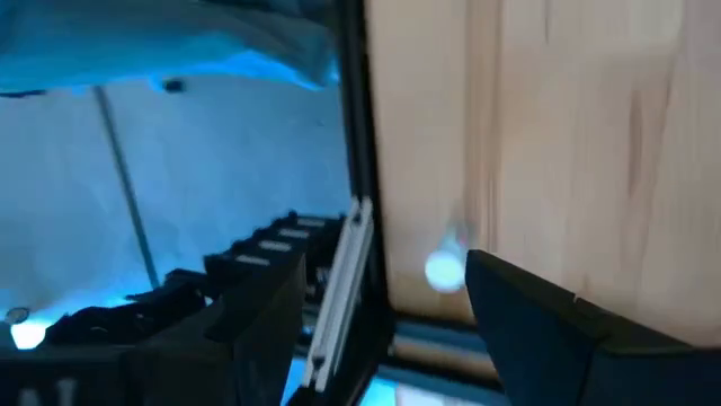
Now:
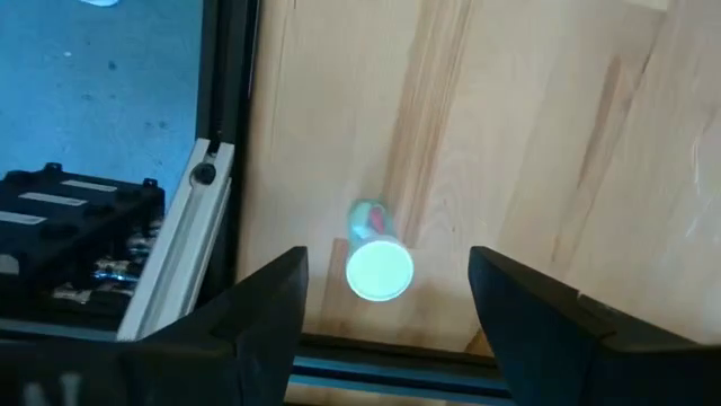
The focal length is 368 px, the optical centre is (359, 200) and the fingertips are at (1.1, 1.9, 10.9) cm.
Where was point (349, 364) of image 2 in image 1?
[457, 335]
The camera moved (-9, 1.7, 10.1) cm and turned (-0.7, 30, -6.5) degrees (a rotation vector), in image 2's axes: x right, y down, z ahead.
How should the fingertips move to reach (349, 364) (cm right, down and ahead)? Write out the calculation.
Same point in image 1: (457, 335)
Lens distortion: small
Corrected for the turn = (457, 335) rotated by (0.7, -30, 6.5) degrees = (244, 330)
Disparity in x = 244 − 349 = -105 px
Pixels from centre = 244 − 359 = -115 px
Depth = (focal length × move right − pixels from centre × move ahead) ÷ disparity = (368 × (-9) − (-115) × 10.1) ÷ (-105) = (-3312 − (-1161.5)) ÷ (-105) = -2150.5 ÷ (-105) = 20.5 cm
Right of the camera = (x − centre x) × depth ÷ focal length = (349 − 359) × 20.5 ÷ 368 = -0.6 cm
Down from the camera = (y − centre y) × depth ÷ focal length = (364 − 200) × 20.5 ÷ 368 = 9.1 cm
Offset = (right, down, depth) − fingertips = (-0.6, 9.1, 20.5) − (1.1, 1.9, 10.9) = (-1.7, 7.2, 9.6) cm
If I closed now, would that point be between the fingertips? no
